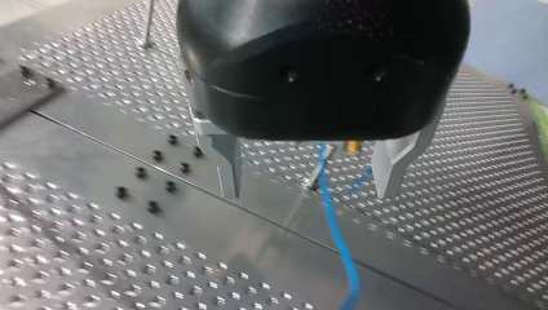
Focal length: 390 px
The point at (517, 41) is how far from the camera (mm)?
About 1166 millimetres.
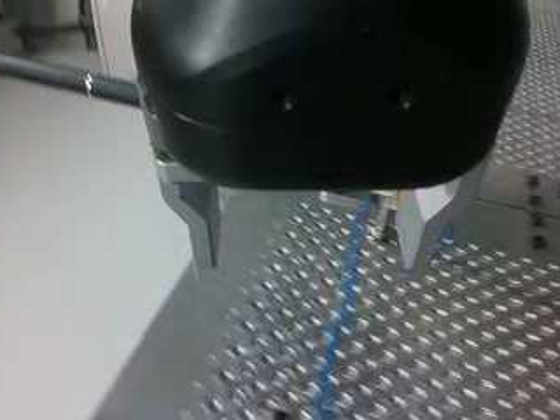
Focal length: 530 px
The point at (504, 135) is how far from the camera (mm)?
About 577 millimetres.
